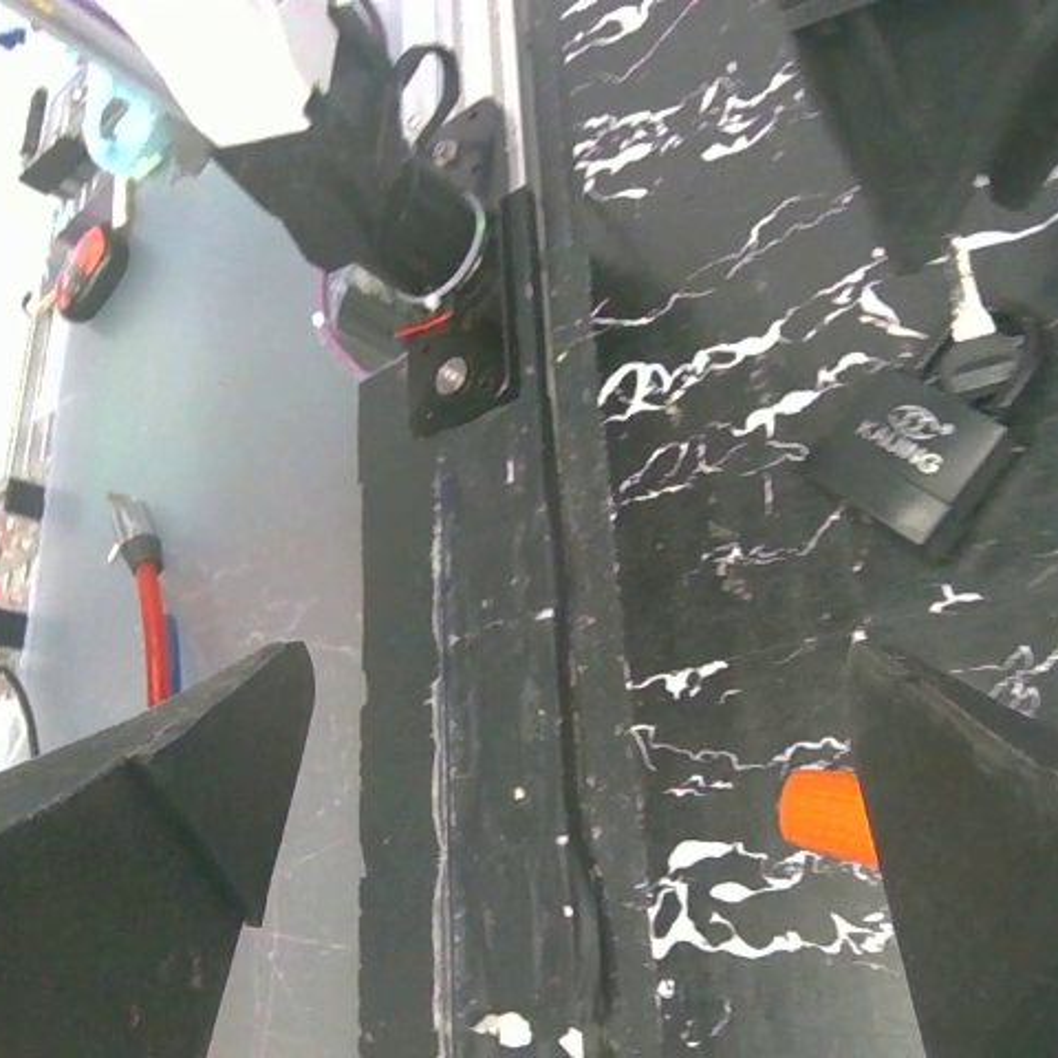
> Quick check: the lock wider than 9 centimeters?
No.
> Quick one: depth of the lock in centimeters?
About 31.0 centimeters.
